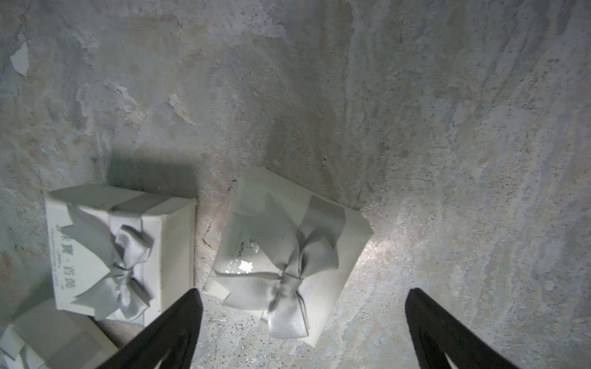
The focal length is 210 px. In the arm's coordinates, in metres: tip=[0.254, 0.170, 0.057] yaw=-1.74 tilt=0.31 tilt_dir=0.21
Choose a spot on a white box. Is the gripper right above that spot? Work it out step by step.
White box: at (165, 274)
Where the gripper would land: (304, 283)
Error right in the picture ≈ -0.085 m
Error up in the picture ≈ -0.006 m (measured parallel to the ground, though from here the point appears above the landing spot)
Picture right, in the arm's axes = (cos(yaw), sin(yaw)) = (cos(-1.74), sin(-1.74)) = (-0.168, -0.986)
Picture up, in the arm's axes = (-sin(yaw), cos(yaw)) = (0.986, -0.168)
Move = error right × picture right + error up × picture up = -0.085 × (-0.168, -0.986) + (-0.006) × (0.986, -0.168) = (0.008, 0.085) m
Goal = tip + move = (0.254, 0.170) + (0.008, 0.085) = (0.262, 0.255) m
Length of the move = √(0.008² + 0.085²) = 0.085 m
Lined up (within 0.02 m)? 0.085 ≥ 0.02, so no
